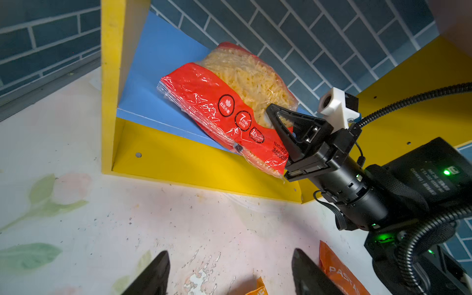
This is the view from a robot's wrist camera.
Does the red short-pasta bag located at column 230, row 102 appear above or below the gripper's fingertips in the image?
The red short-pasta bag located at column 230, row 102 appears above the gripper's fingertips in the image.
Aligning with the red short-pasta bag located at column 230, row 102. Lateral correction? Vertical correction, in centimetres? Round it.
Shift it 0 cm to the right and 6 cm up.
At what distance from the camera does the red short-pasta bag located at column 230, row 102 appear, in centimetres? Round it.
20 cm from the camera.
